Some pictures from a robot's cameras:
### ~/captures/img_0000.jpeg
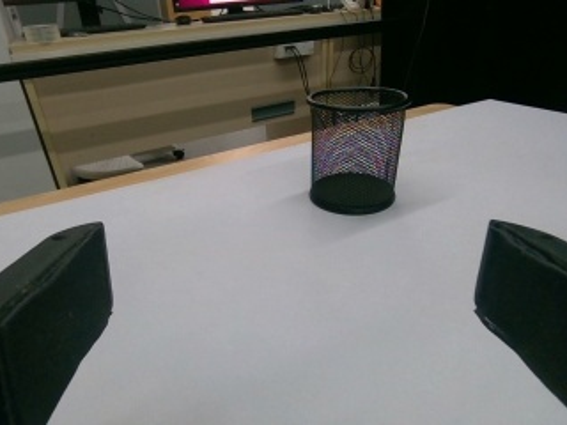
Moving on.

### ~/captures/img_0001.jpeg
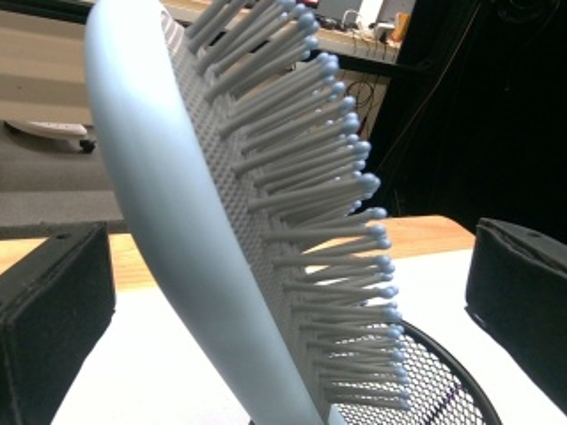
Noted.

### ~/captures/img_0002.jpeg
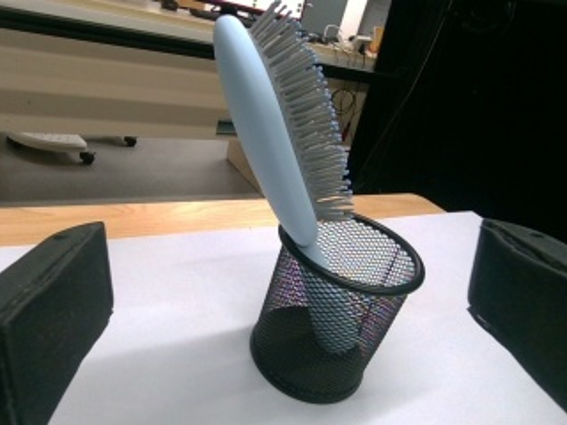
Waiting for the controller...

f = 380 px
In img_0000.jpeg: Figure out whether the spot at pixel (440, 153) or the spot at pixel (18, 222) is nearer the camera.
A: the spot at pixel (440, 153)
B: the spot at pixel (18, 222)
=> B
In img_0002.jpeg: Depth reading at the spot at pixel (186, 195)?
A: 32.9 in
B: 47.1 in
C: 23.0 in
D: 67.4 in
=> D
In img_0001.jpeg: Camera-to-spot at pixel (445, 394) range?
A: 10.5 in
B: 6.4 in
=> B
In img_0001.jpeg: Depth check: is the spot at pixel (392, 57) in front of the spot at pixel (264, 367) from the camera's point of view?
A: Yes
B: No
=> B
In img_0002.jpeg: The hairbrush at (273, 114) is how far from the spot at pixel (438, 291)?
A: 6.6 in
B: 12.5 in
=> B
